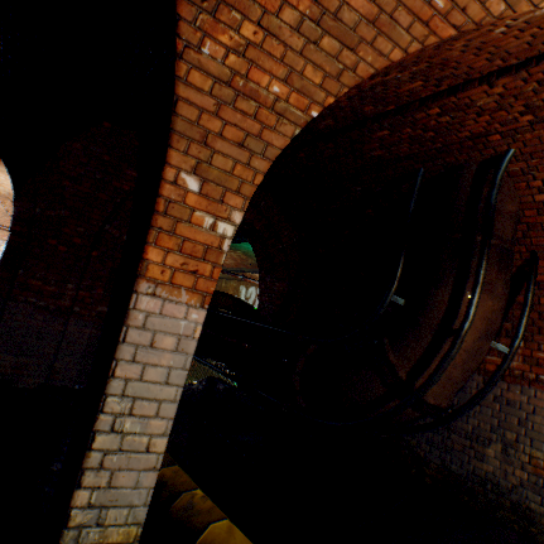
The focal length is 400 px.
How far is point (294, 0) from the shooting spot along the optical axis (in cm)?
213

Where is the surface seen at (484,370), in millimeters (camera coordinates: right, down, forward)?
(2813, 1265, 5619)

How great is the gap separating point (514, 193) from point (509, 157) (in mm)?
561

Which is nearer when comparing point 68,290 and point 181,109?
point 181,109

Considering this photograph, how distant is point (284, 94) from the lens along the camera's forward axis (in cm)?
242

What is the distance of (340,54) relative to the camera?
240cm

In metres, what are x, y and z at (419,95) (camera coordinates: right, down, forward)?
(1.50, -1.81, 3.97)

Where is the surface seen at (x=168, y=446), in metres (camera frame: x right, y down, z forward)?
(-1.68, 2.75, 6.81)

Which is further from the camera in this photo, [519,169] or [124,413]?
[519,169]

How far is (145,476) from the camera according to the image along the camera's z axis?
7.75 ft

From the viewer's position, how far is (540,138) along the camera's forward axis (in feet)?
13.5

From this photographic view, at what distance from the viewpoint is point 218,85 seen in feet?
7.34

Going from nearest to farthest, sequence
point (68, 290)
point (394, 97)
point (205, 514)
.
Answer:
point (205, 514) < point (394, 97) < point (68, 290)

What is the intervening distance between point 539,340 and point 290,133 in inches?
173

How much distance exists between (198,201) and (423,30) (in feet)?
5.86

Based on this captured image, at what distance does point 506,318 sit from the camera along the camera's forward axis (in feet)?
17.9

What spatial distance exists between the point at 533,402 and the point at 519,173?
2720 mm

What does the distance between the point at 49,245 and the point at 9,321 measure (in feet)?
3.99

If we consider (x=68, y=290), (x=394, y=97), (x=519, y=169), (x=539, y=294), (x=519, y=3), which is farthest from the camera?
(x=68, y=290)

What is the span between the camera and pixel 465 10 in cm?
239

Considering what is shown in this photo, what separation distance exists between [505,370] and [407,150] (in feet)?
9.54

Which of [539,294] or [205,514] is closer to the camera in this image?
[205,514]

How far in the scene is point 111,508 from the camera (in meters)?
2.27
